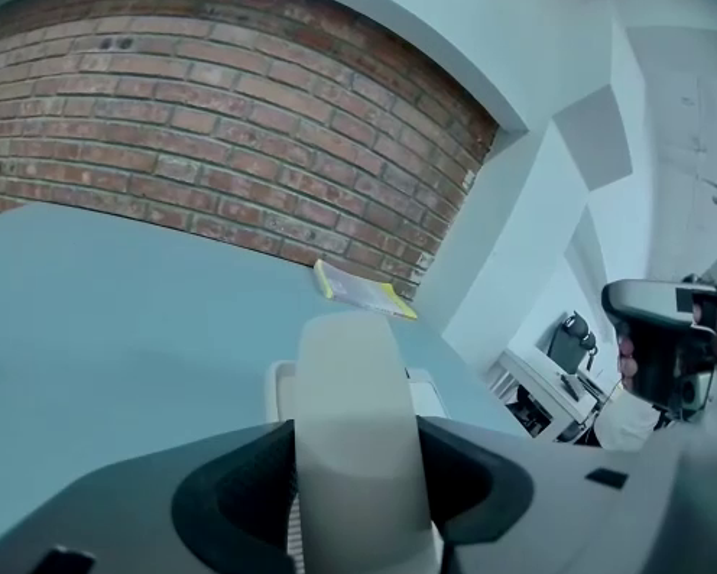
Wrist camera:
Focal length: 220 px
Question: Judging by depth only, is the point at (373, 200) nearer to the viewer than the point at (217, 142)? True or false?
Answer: false

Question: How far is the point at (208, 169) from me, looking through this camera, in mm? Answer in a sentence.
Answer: The point at (208, 169) is at a depth of 424 mm.

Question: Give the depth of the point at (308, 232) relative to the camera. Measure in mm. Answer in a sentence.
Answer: The estimated depth of the point at (308, 232) from the camera is 570 mm.

